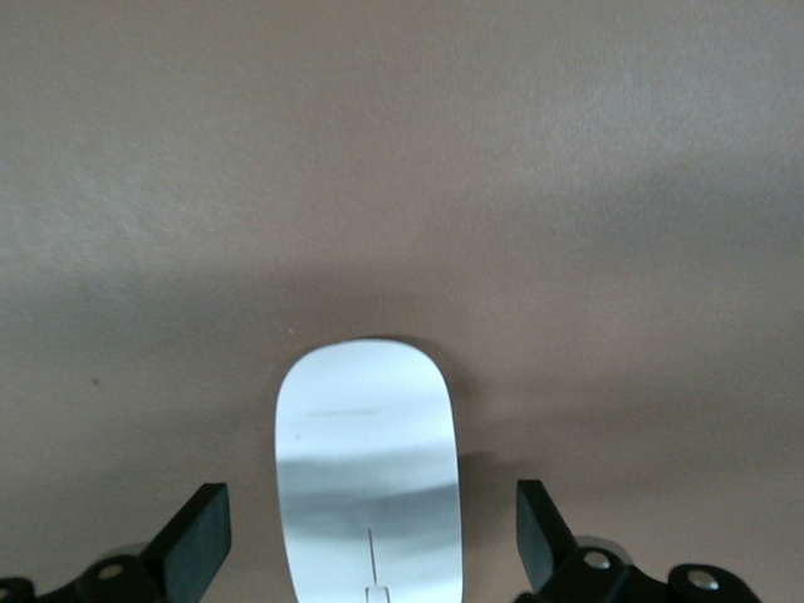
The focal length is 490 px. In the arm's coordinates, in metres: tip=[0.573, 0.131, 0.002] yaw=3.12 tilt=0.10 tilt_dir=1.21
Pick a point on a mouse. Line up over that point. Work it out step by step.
Mouse: at (367, 466)
Spot straight below the gripper: (375, 491)
Offset right in the image ≈ -0.002 m
Offset up in the image ≈ 0.011 m
Image right, in the arm's axes = (cos(yaw), sin(yaw)) = (cos(3.12), sin(3.12)) = (-1.000, 0.022)
Image up, in the arm's axes = (-sin(yaw), cos(yaw)) = (-0.022, -1.000)
Move = offset right × image right + offset up × image up = -0.002 × (-1.000, 0.022) + 0.011 × (-0.022, -1.000) = (0.002, -0.011) m
Goal = tip + move = (0.573, 0.131) + (0.002, -0.011) = (0.575, 0.120) m
Length of the move = √(0.002² + (-0.011)²) = 0.011 m
Lined up to begin with (within 0.02 m)? 0.011 < 0.02, so yes
